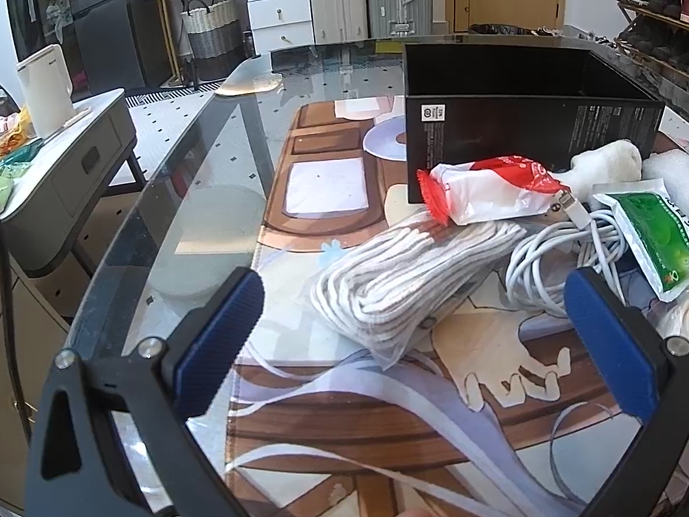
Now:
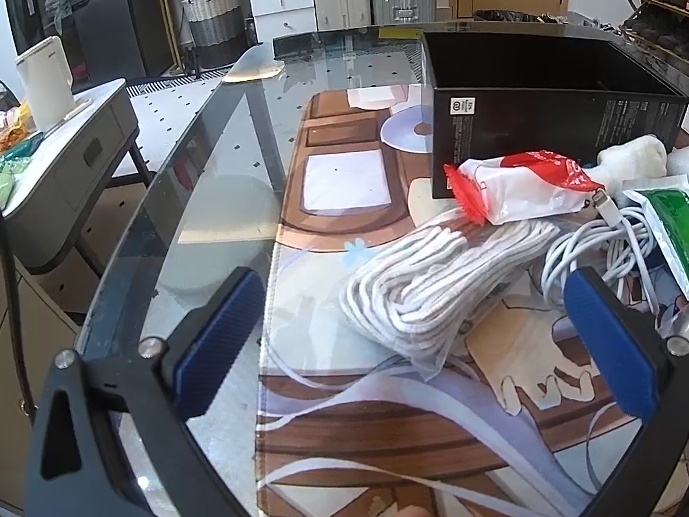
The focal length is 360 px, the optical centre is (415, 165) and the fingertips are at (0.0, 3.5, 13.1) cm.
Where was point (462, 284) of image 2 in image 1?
[422, 280]
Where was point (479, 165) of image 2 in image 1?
[448, 169]
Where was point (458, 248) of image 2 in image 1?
[426, 248]
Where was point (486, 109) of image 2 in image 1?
[457, 116]
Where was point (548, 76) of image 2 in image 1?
[528, 86]
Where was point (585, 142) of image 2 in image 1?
[559, 148]
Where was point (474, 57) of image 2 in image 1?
[448, 67]
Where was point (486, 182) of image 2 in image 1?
[450, 184]
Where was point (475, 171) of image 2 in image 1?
[442, 174]
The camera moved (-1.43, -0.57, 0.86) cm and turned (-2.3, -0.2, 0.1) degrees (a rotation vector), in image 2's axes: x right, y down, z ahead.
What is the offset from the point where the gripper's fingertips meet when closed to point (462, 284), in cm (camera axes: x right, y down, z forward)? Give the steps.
Match in image 1: (422, 280)
Lens distortion: small
With the camera's turn undone = (422, 280) rotated by (2.3, 0.2, -0.1) degrees = (423, 264)
Disparity in x = 423 - 462 = -39 px
Pixels from centre = 423 - 415 = 8 px
Depth = (focal length * move right - pixels from centre * move ahead) / disparity = (360 * (-1.43) - 8 * 0.86) / (-39) = (-514.8 - 6.88) / (-39) = -521.68 / (-39) = 13.4 cm
Right of the camera ~ 1.8 cm
Down from the camera ~ 4.6 cm
Offset = (right, down, depth) - fingertips = (1.8, 4.6, 13.4) - (0.0, 3.5, 13.1) = (1.8, 1.1, 0.3) cm
Is that point where the fingertips would close? maybe
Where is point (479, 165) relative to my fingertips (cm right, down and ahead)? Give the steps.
Match in image 1: (448, 169)
Lens distortion: small
With the camera's turn undone = (448, 169) rotated by (2.3, 0.2, -0.1) degrees = (449, 154)
Disparity in x = 449 - 479 = -30 px
Pixels from centre = 449 - 415 = 34 px
Depth = (focal length * move right - pixels from centre * move ahead) / disparity = (360 * (-1.43) - 34 * 0.86) / (-30) = (-514.8 - 29.24) / (-30) = -544.04 / (-30) = 18.1 cm
Right of the camera = (x - centre x) * depth / focal length = (479 - 415) * 18.1 / 360 = 3.2 cm
Down from the camera = (y - centre y) * depth / focal length = (165 - 165) * 18.1 / 360 = 0.0 cm
Offset = (right, down, depth) - fingertips = (3.2, 0.0, 18.1) - (0.0, 3.5, 13.1) = (3.2, -3.5, 5.0) cm
Is that point where the fingertips would close? no
